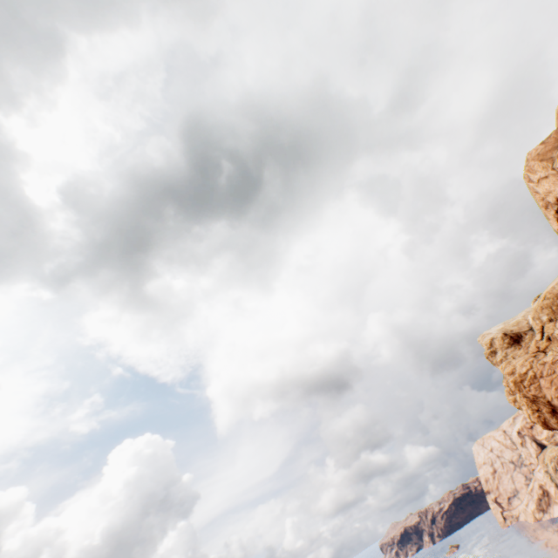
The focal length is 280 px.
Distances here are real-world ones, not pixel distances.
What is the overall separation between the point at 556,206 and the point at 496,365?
216 feet

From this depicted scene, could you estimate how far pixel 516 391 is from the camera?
55.1m

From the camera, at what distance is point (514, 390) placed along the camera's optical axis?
55.3 meters

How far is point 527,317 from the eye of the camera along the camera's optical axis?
2613 inches

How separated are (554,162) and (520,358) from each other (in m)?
60.7

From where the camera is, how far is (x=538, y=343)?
186ft

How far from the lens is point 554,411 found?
50875 mm

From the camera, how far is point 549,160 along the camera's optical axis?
1662cm

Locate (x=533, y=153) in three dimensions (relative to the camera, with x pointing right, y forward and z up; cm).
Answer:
(1714, 1881, 850)

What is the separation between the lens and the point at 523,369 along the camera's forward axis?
5450cm

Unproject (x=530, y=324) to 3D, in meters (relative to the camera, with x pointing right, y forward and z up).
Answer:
(57.87, 64.19, -10.53)

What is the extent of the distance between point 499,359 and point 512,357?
4295 mm

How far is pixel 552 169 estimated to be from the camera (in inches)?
627

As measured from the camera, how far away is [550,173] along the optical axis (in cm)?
1623

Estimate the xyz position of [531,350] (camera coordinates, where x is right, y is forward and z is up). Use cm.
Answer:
(5137, 5678, -1464)

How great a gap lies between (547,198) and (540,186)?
0.90m
